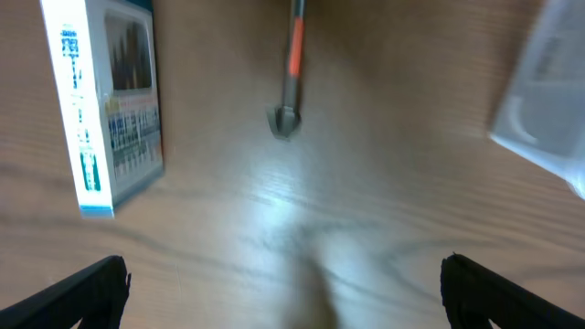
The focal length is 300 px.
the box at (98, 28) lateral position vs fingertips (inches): 4.3 left
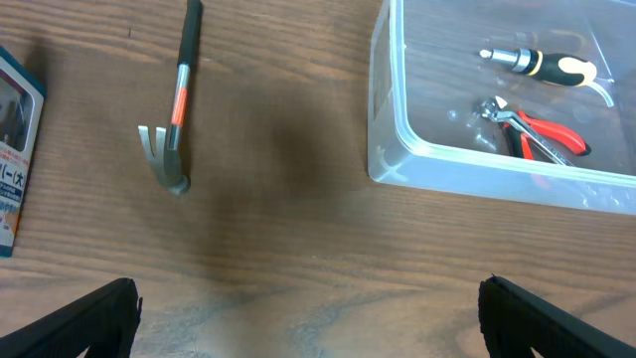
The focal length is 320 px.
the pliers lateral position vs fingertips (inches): 7.6 right
